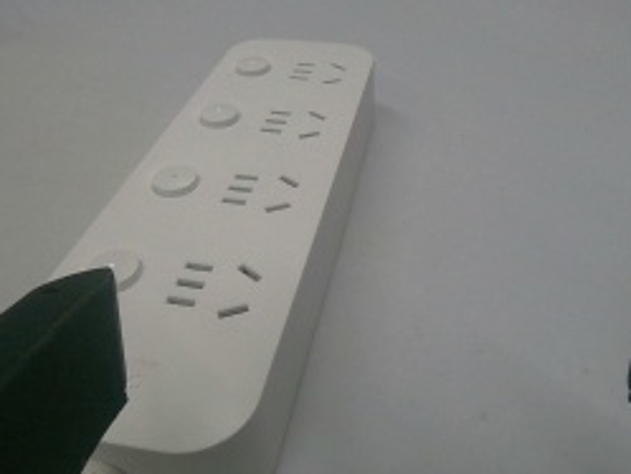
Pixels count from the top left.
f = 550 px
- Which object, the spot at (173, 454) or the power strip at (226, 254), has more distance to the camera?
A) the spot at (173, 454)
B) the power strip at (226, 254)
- B
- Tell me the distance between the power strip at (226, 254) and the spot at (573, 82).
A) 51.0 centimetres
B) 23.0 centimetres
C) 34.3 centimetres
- B
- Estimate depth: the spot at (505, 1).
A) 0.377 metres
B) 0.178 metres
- A
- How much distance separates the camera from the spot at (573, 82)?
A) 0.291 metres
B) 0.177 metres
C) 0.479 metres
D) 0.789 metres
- A
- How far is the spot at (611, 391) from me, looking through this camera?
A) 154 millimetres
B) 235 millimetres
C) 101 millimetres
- A
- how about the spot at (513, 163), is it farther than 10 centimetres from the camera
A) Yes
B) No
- A
